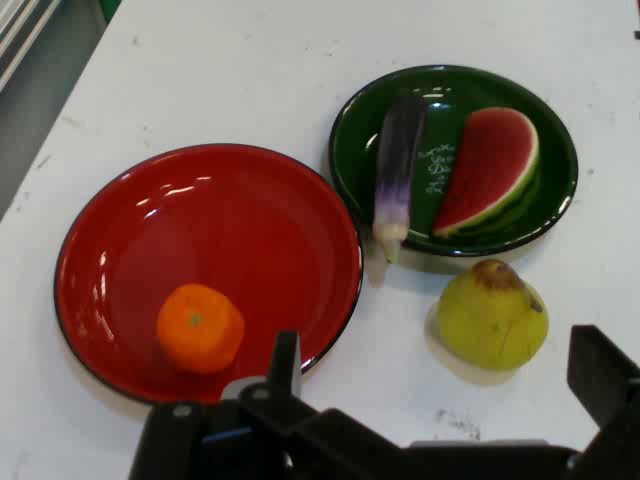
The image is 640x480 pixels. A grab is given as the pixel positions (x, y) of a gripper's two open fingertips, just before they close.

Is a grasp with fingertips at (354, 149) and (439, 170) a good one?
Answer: Yes

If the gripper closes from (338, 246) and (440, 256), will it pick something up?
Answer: No

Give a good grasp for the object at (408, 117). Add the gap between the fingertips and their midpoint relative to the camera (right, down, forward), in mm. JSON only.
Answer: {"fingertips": [[362, 175], [424, 185]], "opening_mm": 56, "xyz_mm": [65, -53, 540]}

